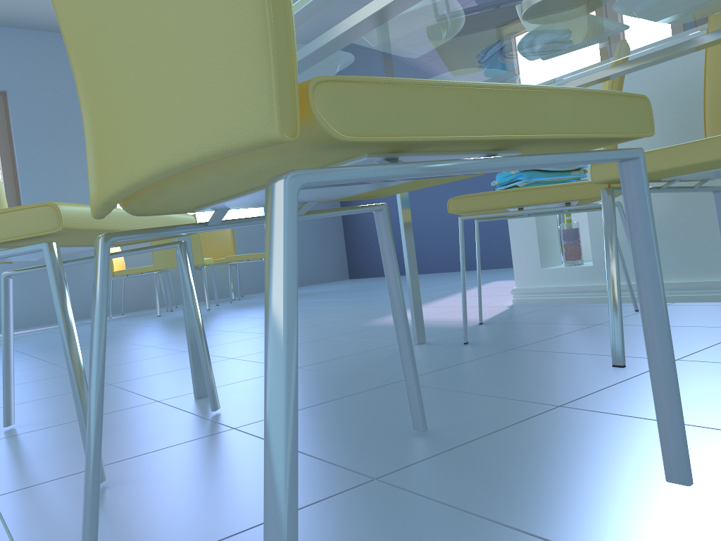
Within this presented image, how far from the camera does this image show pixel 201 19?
0.38m

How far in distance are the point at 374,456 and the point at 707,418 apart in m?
0.43

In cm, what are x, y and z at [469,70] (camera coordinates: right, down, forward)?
(20, -37, 117)

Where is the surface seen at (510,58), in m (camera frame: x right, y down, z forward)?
(0.27, -0.38, 1.12)

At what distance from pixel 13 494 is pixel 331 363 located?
829mm

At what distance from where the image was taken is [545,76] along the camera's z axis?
128cm

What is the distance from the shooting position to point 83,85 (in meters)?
0.56

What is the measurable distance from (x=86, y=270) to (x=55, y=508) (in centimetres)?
513

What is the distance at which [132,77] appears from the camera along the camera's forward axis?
1.49 ft

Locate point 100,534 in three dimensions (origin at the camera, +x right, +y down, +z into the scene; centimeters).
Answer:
(-28, 28, 67)

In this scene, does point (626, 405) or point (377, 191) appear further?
point (626, 405)

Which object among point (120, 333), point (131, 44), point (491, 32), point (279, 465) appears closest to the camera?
point (279, 465)

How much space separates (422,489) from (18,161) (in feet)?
18.0

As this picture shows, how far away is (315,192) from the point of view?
625mm

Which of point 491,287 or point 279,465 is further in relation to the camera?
point 491,287

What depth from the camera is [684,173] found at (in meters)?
1.12

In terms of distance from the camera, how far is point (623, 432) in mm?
788

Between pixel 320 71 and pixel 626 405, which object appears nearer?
pixel 626 405

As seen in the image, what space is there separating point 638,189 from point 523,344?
0.97 m

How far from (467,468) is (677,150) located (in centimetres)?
63

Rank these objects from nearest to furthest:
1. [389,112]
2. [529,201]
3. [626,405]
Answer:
[389,112] → [626,405] → [529,201]

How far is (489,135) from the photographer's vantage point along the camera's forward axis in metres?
0.45

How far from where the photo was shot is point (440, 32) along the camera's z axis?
0.93 metres
